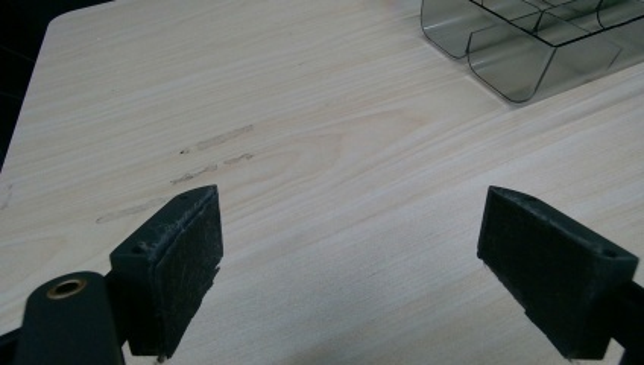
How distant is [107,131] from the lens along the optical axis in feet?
0.81

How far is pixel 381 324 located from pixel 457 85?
176mm

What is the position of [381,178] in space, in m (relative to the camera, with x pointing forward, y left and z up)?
(0.191, -0.036, 0.002)

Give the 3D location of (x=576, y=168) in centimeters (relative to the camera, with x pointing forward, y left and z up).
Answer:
(18.1, -14.2, 0.8)

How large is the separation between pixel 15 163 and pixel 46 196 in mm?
53

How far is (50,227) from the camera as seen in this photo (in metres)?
0.19

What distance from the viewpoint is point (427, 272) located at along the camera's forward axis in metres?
0.15

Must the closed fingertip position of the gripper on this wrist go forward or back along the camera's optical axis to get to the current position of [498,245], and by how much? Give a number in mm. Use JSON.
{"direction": "back", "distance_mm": 23}

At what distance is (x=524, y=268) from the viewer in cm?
8.1

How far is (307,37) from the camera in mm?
300

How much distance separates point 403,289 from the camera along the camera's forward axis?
150 mm

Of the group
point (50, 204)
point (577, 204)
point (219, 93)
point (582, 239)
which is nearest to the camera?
point (582, 239)

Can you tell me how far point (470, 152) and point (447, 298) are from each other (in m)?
0.09

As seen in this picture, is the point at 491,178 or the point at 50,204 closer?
the point at 491,178

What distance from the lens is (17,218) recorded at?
0.660 feet

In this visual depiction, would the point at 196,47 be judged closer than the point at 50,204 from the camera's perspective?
No

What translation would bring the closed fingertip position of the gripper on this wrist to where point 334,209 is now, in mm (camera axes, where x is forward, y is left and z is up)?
(69, 3, -8)

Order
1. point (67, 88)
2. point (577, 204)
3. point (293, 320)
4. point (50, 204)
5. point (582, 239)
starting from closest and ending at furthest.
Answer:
point (582, 239) → point (293, 320) → point (577, 204) → point (50, 204) → point (67, 88)

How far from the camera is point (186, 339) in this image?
146mm

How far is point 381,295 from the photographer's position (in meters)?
0.15

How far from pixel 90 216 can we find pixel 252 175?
10.0 centimetres

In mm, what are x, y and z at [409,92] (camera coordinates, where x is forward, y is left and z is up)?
(237, -64, 65)

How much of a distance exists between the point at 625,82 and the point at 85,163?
0.37 m

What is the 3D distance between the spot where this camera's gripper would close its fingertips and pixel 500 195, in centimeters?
4.5

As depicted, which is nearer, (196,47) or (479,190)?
(479,190)

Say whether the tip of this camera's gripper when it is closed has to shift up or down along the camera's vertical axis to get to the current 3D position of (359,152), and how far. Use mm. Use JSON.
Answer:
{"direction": "up", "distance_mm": 25}

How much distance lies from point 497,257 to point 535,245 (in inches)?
0.57
